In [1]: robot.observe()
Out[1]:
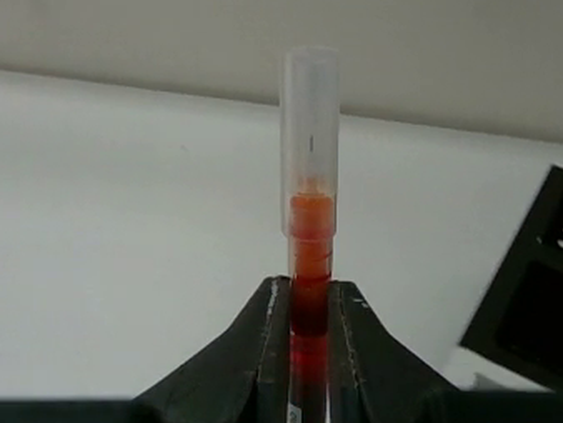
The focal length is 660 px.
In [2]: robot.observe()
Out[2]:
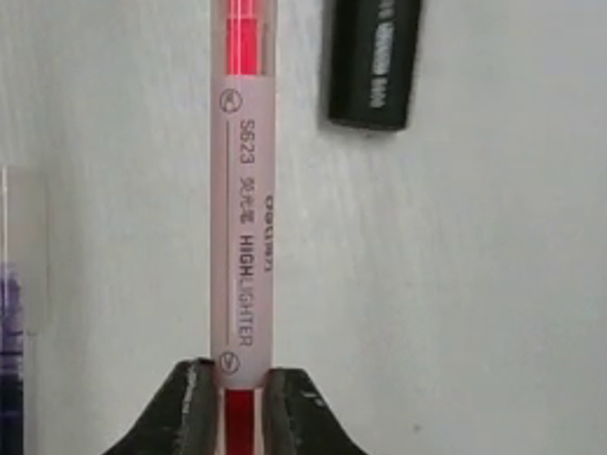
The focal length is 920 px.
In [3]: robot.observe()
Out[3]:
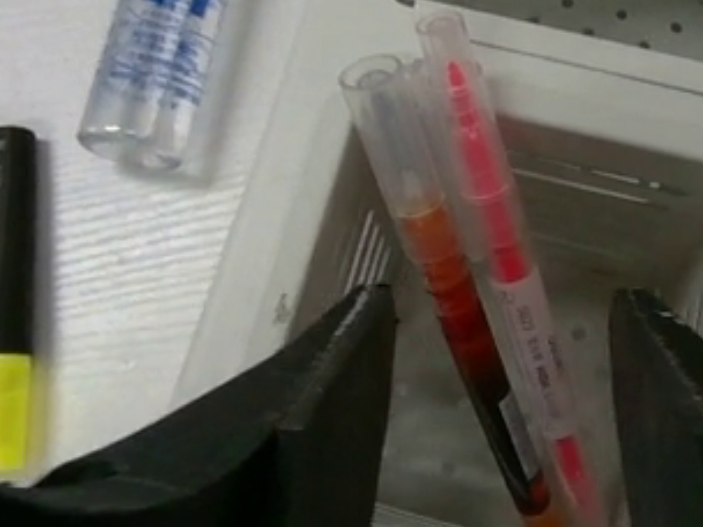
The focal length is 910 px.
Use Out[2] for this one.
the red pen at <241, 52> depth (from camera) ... 5.3 inches
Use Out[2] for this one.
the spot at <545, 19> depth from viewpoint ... 11.2 inches
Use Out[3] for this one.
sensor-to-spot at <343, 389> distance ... 4.1 inches
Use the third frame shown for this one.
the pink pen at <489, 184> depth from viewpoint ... 6.1 inches
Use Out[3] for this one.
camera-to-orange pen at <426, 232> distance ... 6.5 inches
